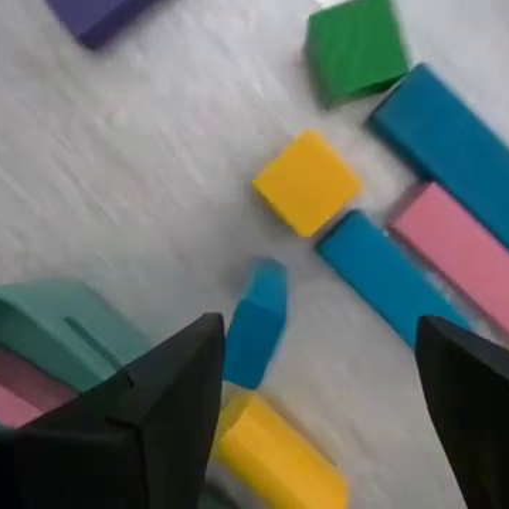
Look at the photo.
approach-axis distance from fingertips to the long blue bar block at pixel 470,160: 3.5 inches
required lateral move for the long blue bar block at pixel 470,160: Right
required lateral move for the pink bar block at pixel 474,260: Right
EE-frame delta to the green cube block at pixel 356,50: Right: 0.6 inches, up: 2.6 inches, forward: 3.3 inches
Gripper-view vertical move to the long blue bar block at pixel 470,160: Up
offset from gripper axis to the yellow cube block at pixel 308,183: Left: 0.1 inches, up: 0.8 inches
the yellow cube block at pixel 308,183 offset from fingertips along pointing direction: 2.9 inches
